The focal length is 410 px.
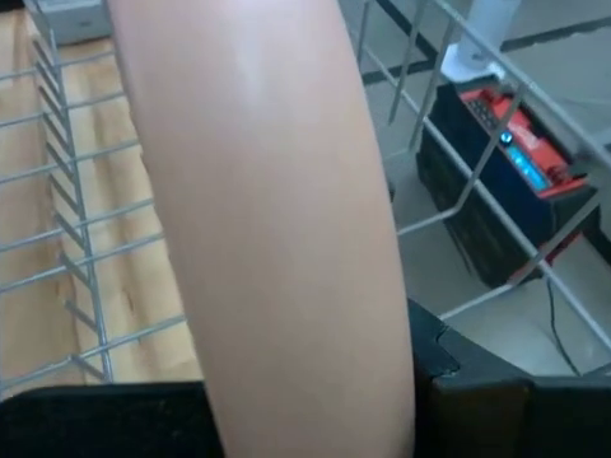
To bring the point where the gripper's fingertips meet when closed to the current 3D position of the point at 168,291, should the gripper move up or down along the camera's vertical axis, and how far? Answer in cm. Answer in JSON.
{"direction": "down", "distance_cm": 2.9}

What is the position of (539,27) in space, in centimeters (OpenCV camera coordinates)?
(113.2, -97.7, 195.8)

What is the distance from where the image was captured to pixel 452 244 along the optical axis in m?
1.298

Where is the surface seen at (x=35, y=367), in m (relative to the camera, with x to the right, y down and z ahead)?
(-0.184, 0.094, 0.284)

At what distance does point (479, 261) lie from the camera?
1226mm

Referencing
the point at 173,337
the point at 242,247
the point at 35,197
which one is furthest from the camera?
the point at 35,197

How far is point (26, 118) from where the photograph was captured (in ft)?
1.318

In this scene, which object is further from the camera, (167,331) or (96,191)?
(96,191)

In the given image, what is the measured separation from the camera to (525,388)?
3.5 cm

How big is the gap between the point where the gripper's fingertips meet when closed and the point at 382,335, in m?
0.051

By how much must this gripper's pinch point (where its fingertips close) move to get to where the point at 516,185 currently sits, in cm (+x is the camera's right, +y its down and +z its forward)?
(49.2, -12.3, 86.9)

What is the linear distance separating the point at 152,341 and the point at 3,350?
10.3cm

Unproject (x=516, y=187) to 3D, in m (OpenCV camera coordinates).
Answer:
(0.507, -0.100, 0.981)

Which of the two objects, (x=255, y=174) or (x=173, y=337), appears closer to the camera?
(x=255, y=174)

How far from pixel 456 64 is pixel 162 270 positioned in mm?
1746

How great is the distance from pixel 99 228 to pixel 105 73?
209 millimetres

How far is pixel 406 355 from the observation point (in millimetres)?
63

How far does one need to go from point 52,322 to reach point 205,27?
1.030 ft

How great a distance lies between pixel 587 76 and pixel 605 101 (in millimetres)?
154

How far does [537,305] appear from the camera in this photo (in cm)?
120.1

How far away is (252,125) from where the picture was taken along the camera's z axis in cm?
5.3

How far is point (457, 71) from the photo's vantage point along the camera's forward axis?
66.91 inches

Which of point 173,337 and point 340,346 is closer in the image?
point 340,346

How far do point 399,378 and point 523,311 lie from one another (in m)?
1.312

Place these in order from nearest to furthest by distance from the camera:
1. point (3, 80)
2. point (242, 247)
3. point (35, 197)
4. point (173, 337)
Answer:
1. point (242, 247)
2. point (173, 337)
3. point (35, 197)
4. point (3, 80)

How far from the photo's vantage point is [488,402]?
4.2cm

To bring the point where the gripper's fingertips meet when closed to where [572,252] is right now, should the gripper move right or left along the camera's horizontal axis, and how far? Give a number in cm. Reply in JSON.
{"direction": "right", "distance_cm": 83.5}
